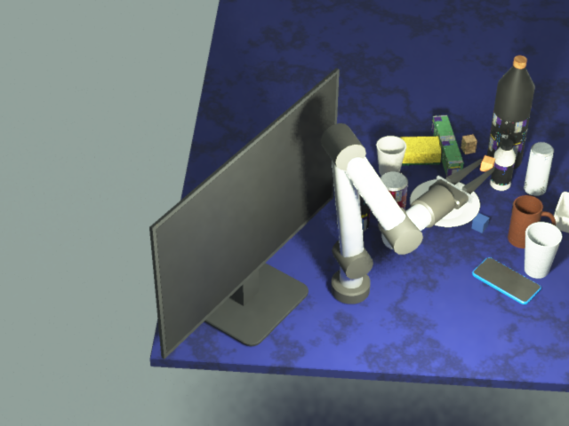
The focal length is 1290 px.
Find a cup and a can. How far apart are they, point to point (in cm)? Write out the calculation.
Cup: pixel (390, 153), depth ≈ 320.3 cm
Can: pixel (539, 169), depth ≈ 308.0 cm
Difference across the image ≈ 34.6 cm
Depth difference = 320.3 − 308.0 = 12.3 cm
Total distance = √(difference across the image² + depth difference²) = √(34.6² + 12.3²) = 36.7 cm
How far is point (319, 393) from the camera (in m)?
3.891
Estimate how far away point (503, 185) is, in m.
3.148
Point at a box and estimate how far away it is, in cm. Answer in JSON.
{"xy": [447, 145], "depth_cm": 320.9}
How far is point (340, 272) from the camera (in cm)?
286.2
